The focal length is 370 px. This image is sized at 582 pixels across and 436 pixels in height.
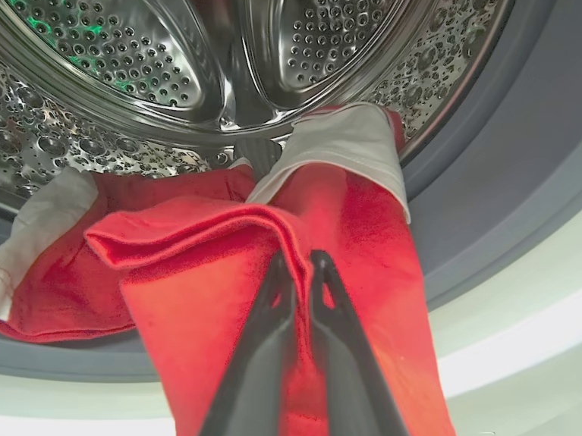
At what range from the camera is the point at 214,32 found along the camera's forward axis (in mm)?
386

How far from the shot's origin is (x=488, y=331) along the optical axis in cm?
18.7

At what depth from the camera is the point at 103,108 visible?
43.1 cm

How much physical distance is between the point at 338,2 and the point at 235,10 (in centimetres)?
10.8

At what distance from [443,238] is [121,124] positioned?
0.397 meters

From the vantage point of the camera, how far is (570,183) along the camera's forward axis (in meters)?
0.122

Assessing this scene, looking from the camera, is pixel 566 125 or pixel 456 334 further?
pixel 456 334

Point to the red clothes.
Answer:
[236,255]

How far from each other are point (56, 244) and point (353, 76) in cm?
35.3

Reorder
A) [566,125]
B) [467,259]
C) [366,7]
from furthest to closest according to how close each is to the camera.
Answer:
[366,7]
[467,259]
[566,125]

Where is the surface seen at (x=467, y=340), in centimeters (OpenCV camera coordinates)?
(9.3, 6.4, 19.2)

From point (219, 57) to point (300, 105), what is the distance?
10.7 cm

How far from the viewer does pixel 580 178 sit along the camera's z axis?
12.1 centimetres

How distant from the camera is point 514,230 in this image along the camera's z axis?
14.2 centimetres

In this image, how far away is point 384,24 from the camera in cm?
39.9

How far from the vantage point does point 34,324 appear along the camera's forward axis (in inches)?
6.26

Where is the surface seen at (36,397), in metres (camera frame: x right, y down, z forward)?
(-0.120, 0.084, 0.171)

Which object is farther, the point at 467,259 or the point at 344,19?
the point at 344,19

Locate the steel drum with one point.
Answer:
(114,42)
